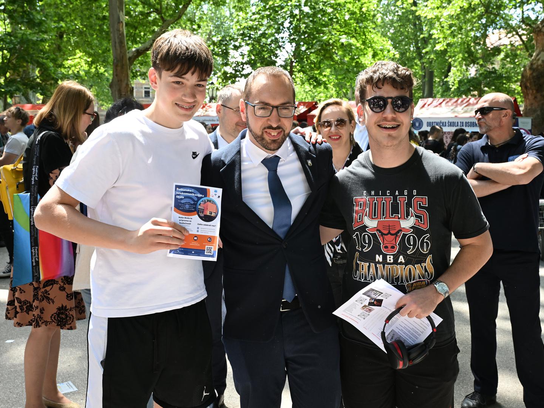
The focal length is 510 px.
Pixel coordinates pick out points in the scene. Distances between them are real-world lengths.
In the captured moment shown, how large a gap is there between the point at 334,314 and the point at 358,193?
0.60m

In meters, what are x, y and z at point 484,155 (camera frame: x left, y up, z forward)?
(-1.65, 0.38, 3.90)

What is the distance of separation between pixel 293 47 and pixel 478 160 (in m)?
17.0

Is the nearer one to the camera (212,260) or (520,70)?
(212,260)

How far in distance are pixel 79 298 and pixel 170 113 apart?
199 cm

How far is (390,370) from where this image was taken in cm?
242

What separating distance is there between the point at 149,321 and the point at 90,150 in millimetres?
806

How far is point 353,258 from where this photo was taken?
2520 millimetres

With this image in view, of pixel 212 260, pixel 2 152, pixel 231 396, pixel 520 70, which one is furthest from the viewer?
pixel 520 70

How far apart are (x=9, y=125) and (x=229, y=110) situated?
5.70 metres

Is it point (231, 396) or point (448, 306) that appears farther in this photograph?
point (231, 396)

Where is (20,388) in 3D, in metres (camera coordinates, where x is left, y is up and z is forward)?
(2.04, -1.49, 4.15)

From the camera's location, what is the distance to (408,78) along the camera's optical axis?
7.96ft

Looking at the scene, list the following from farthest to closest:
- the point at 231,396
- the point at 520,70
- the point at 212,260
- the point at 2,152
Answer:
the point at 520,70 → the point at 2,152 → the point at 231,396 → the point at 212,260

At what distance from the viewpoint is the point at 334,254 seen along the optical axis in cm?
354

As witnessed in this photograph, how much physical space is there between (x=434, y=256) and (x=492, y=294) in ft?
5.57

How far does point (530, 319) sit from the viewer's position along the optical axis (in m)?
3.52

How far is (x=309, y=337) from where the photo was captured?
99.3 inches

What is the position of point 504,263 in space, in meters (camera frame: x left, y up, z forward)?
(-1.68, -0.43, 3.62)

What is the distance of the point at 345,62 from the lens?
22.8 m

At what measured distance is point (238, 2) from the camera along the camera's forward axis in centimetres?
2300

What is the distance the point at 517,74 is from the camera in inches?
1149
